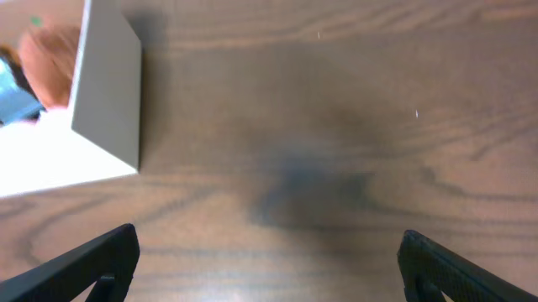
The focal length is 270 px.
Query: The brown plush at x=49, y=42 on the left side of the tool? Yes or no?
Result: Yes.
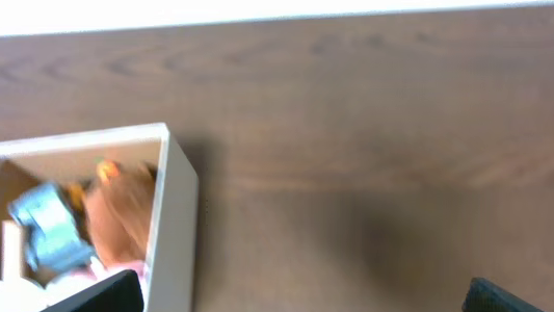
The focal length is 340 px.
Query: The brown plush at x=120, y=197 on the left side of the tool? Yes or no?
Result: Yes.
